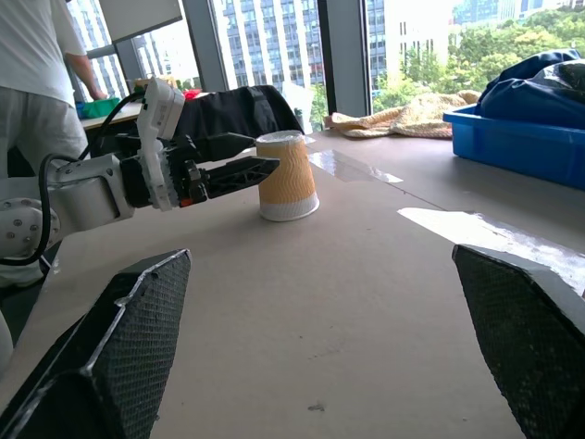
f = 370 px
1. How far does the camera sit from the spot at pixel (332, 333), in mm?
roughly 239mm
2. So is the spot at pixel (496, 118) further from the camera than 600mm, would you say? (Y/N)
N
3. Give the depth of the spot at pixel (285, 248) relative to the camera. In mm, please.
roughly 346mm
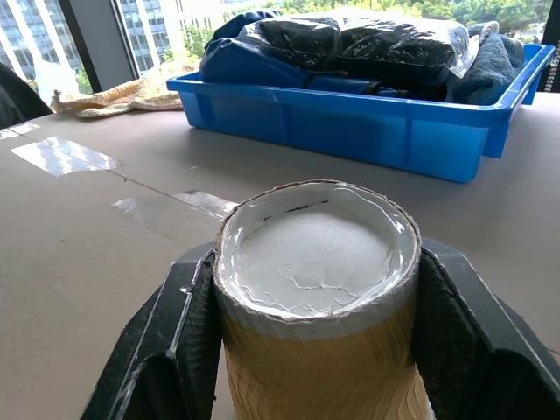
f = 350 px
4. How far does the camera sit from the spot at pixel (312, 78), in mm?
roughly 310mm
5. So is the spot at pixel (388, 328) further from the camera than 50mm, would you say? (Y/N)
Y
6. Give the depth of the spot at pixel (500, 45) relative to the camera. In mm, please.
roughly 317mm
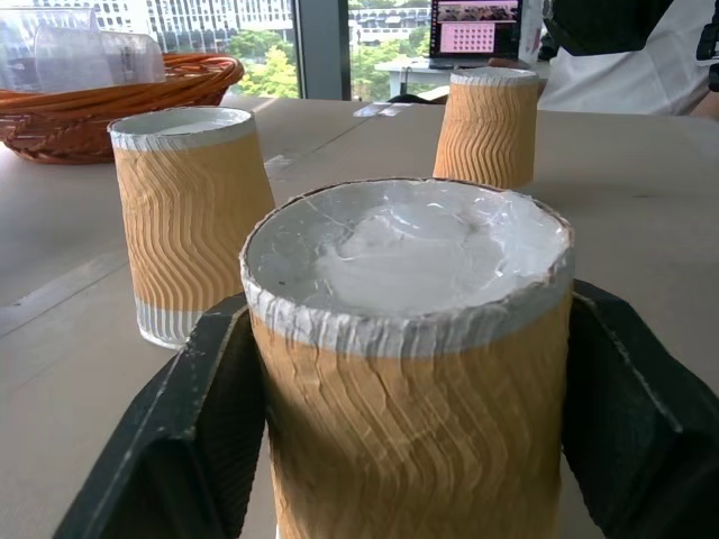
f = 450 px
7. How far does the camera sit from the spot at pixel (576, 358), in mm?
roughly 76mm
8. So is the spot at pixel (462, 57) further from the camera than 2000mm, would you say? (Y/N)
N
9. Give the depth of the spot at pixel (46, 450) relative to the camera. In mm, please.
roughly 138mm
